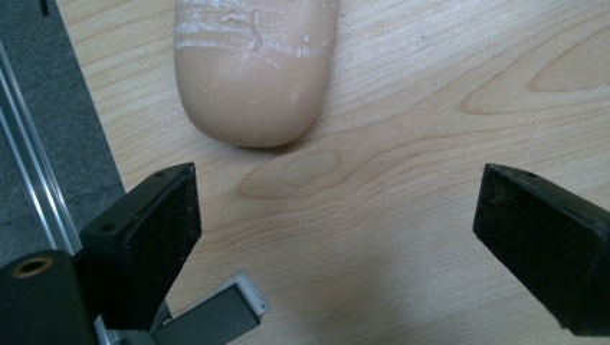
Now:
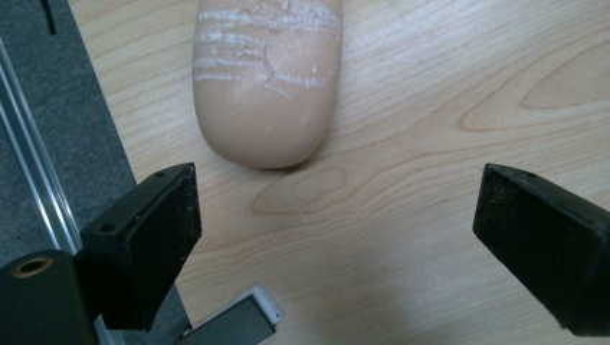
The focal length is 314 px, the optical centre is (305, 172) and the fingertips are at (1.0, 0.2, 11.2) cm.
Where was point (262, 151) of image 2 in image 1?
[248, 128]
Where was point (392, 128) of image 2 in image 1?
[390, 109]
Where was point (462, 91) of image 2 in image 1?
[467, 70]
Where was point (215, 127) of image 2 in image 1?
[196, 99]
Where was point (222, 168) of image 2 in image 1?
[206, 148]
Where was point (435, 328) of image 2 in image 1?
[429, 323]
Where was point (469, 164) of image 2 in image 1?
[472, 150]
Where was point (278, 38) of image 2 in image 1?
[268, 2]
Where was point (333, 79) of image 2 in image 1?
[327, 50]
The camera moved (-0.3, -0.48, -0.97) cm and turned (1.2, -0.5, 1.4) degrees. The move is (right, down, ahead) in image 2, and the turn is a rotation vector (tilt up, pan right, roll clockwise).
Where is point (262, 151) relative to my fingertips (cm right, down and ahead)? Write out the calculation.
In image 1: (248, 128)
Lens distortion: small
With the camera's turn undone = (248, 128) rotated by (-1.2, 0.5, -1.4) degrees = (250, 136)
Shift in y = 136 - 151 = -15 px
Pixels from centre = 136 - 172 = -36 px
Depth = (focal length × move down - pixels from centre × move ahead) / shift = (314 × (-0.48) - (-36) × (-0.97)) / (-15) = (-150.72 - 34.92) / (-15) = -185.64 / (-15) = 12.4 cm
Right of the camera = (x - centre x) × depth / focal length = (262 - 305) × 12.4 / 314 = -1.7 cm
Down from the camera = (y - centre y) × depth / focal length = (151 - 172) × 12.4 / 314 = -0.8 cm
Offset = (right, down, depth) - fingertips = (-1.7, -0.8, 12.4) - (1.0, 0.2, 11.2) = (-2.7, -1.0, 1.2) cm
Between the fingers? maybe
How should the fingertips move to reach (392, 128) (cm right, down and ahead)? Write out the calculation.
In image 1: (390, 109)
Lens distortion: small
With the camera's turn undone = (390, 109) rotated by (-1.2, 0.5, -1.4) degrees = (391, 114)
Shift in y = 114 - 128 = -14 px
Pixels from centre = 114 - 172 = -58 px
Depth = (focal length × move down - pixels from centre × move ahead) / shift = (314 × (-0.48) - (-58) × (-0.97)) / (-14) = (-150.72 - 56.26) / (-14) = -206.98 / (-14) = 14.8 cm
Right of the camera = (x - centre x) × depth / focal length = (392 - 305) × 14.8 / 314 = 4.1 cm
Down from the camera = (y - centre y) × depth / focal length = (128 - 172) × 14.8 / 314 = -2.1 cm
Offset = (right, down, depth) - fingertips = (4.1, -2.1, 14.8) - (1.0, 0.2, 11.2) = (3.1, -2.3, 3.6) cm
Between the fingers? no
